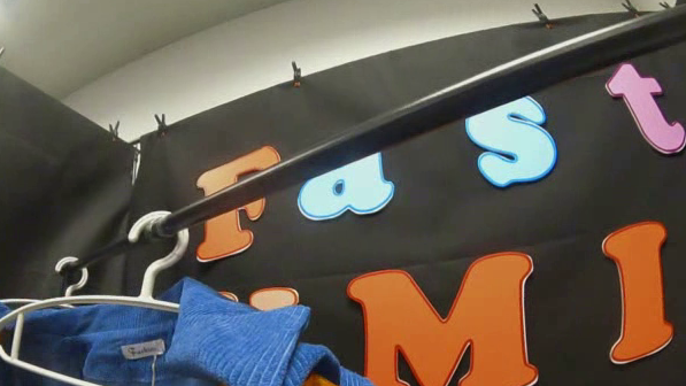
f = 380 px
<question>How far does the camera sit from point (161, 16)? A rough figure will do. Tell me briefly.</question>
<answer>Approximately 1863 millimetres.</answer>
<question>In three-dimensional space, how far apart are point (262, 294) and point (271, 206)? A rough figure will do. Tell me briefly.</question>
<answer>It's about 259 millimetres.</answer>
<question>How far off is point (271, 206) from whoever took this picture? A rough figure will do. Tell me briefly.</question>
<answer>Point (271, 206) sits about 928 millimetres away.</answer>
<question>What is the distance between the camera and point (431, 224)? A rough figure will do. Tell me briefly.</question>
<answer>The camera is 754 millimetres from point (431, 224).</answer>
